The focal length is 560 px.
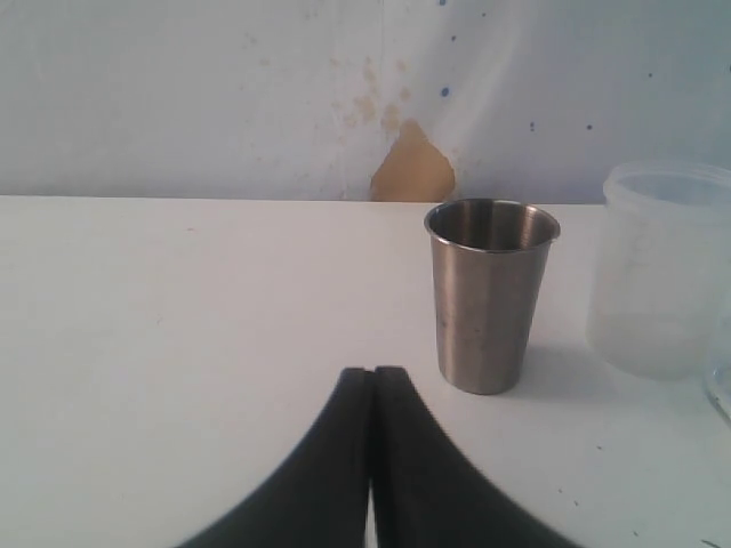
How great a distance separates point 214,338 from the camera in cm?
46.5

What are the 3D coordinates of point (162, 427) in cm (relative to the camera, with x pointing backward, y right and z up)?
(-37.5, -13.3, -11.8)

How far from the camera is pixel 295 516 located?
0.214 ft

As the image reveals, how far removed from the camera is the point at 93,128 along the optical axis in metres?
0.721

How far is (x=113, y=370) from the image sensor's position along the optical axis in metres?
0.428

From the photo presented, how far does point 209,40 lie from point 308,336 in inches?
15.70

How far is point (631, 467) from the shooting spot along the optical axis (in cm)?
34.5

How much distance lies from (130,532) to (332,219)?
435mm

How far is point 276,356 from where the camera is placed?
1.449ft

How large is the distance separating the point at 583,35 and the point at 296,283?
43.5 centimetres

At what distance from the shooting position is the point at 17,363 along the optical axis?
0.434 m

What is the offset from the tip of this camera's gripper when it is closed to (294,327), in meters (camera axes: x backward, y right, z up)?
(-0.359, -0.061, -0.035)

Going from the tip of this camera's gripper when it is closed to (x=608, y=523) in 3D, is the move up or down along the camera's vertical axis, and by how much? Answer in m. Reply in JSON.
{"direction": "down", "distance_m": 0.118}

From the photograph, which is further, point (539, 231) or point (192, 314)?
point (192, 314)

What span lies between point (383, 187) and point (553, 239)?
41.6cm

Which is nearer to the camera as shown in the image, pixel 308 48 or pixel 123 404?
pixel 123 404

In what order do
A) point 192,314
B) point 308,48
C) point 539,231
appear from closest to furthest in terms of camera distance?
point 539,231 → point 192,314 → point 308,48

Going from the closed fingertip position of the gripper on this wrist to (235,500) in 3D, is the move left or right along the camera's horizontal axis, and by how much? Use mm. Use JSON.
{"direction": "left", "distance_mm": 75}

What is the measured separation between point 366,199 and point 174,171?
0.256m

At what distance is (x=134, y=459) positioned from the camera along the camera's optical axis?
13.83 inches

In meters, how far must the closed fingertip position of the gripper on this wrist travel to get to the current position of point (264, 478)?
0.248

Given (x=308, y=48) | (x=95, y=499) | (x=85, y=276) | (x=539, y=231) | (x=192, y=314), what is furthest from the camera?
(x=308, y=48)

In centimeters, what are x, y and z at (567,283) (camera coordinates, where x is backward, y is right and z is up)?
(-54.9, 19.7, -3.4)

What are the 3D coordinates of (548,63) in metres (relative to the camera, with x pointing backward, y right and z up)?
(-0.667, 0.218, 0.219)

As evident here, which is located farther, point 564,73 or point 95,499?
point 564,73

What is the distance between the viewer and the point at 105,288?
21.04 inches

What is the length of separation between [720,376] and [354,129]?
47.1cm
